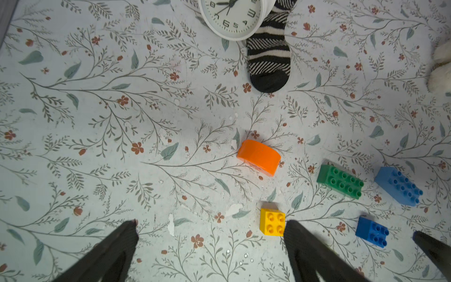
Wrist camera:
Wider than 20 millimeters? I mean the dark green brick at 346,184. Yes
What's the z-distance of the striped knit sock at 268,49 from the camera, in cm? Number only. 28.1
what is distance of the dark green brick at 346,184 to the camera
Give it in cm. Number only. 25.7
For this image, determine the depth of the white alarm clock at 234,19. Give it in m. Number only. 0.245
